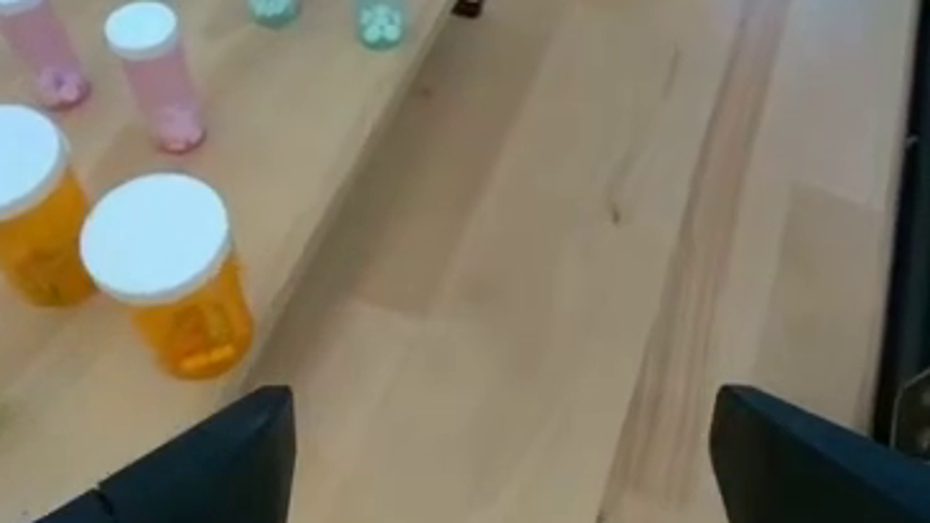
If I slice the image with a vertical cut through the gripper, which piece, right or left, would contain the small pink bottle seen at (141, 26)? Left.
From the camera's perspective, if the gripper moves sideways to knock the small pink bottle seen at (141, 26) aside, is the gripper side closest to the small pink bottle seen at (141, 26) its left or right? Left.
